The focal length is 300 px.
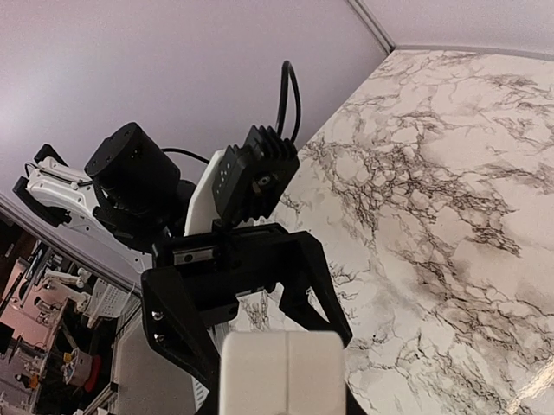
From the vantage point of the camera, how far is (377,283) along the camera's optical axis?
13.81 inches

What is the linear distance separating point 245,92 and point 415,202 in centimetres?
48.0

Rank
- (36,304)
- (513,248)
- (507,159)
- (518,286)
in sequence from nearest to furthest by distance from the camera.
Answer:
(518,286) → (513,248) → (507,159) → (36,304)

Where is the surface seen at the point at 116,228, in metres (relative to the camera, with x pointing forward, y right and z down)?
(0.283, -0.160, 0.024)

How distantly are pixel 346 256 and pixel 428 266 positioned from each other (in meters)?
0.130

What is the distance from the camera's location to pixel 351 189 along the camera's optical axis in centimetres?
49.0

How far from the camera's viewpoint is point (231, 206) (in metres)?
0.165

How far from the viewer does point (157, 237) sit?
0.276m

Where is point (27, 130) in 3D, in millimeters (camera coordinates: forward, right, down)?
(555, -603, -185)

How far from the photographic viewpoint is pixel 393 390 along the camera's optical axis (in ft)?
0.821

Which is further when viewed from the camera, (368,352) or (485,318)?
(368,352)

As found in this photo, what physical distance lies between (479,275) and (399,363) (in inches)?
4.95

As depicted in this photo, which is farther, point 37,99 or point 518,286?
point 37,99

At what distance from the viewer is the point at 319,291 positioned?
0.191m

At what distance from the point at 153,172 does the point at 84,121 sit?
1.788ft

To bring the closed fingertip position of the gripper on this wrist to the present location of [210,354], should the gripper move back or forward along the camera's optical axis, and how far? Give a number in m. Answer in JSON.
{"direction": "forward", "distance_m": 0.039}

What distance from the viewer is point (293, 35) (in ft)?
2.150

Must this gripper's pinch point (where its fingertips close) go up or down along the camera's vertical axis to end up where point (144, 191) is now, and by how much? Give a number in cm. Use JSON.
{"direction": "up", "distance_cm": 6.2}

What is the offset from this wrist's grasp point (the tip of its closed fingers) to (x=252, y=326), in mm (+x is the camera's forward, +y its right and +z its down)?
(376, -32, 151)

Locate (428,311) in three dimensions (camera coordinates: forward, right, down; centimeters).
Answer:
(27.8, 17.1, 11.5)

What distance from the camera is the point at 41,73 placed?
0.514m

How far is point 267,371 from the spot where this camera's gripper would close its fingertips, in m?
0.035

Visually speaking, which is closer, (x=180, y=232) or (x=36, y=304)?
(x=180, y=232)

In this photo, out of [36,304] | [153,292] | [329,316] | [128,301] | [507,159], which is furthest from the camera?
[36,304]

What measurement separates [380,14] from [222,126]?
0.510m

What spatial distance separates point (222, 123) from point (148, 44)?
0.865 ft

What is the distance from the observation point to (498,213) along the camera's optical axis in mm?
272
